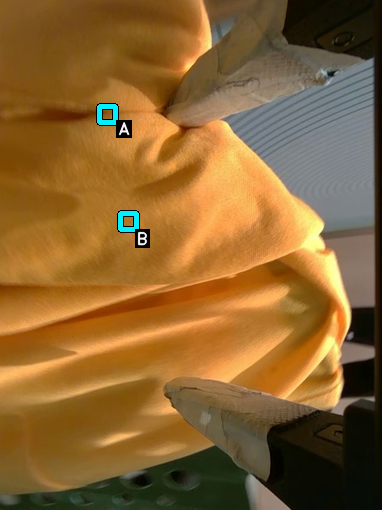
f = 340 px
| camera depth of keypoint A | 11.5 cm |
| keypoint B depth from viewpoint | 11.8 cm |
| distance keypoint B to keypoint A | 3.5 cm |
